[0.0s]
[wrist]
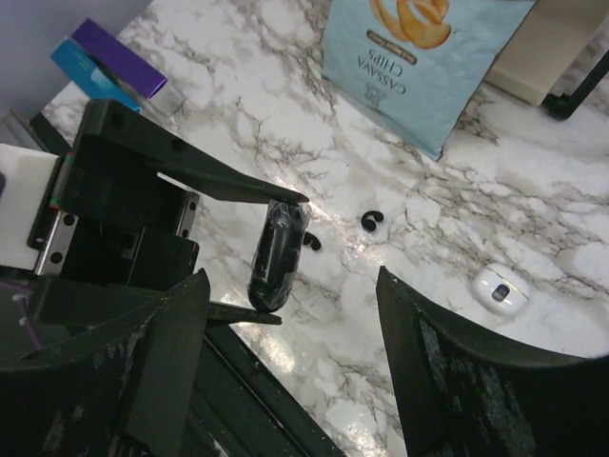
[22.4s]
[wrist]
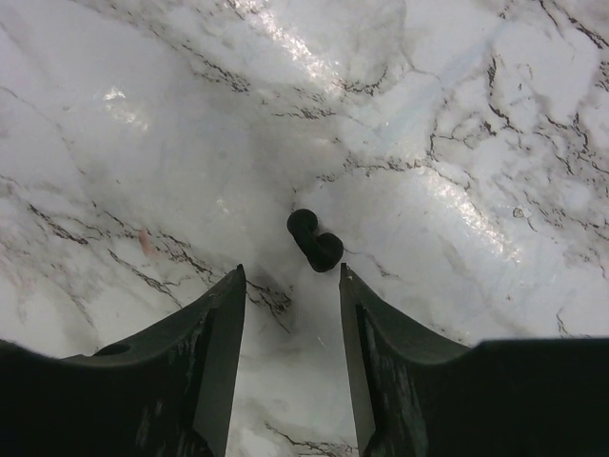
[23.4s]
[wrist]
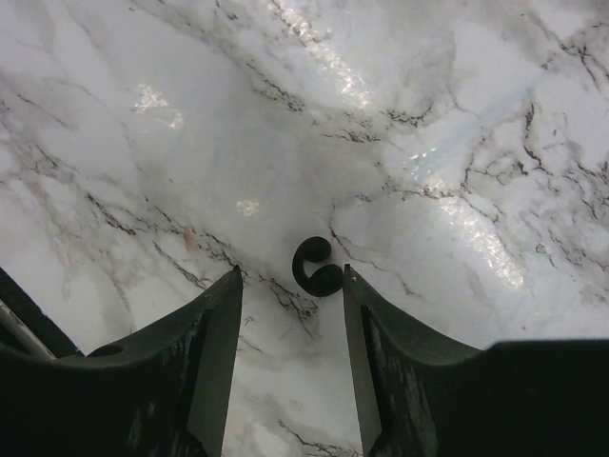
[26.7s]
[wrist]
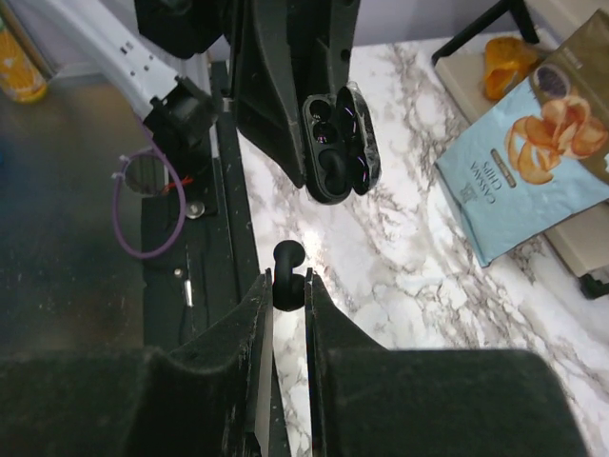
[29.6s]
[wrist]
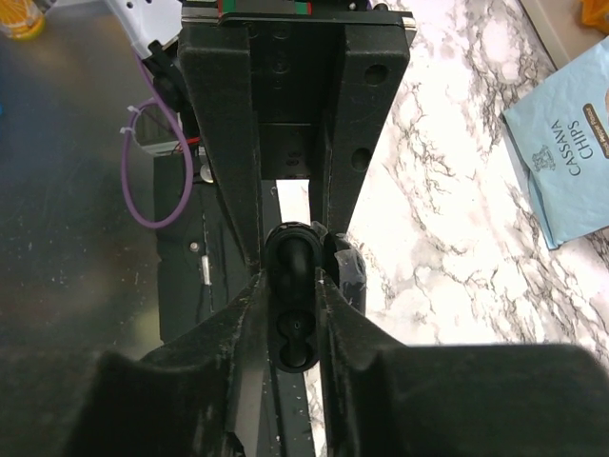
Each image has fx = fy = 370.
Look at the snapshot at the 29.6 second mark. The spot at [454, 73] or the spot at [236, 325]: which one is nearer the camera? The closer one is the spot at [236, 325].
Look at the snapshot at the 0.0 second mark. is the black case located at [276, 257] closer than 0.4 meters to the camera Yes.
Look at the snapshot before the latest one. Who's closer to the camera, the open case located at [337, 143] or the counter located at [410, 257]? Should be the open case.
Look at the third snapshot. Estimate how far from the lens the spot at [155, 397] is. It's about 0.066 meters away.
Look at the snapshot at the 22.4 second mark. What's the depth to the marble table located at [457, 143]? Maybe 0.150 meters.
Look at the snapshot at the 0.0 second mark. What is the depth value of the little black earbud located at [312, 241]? 0.443 meters or so.
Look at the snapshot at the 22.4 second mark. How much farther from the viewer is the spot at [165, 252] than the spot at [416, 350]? Estimated 0.096 meters.
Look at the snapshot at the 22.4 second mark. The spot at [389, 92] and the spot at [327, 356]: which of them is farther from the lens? The spot at [327, 356] lies farther out.
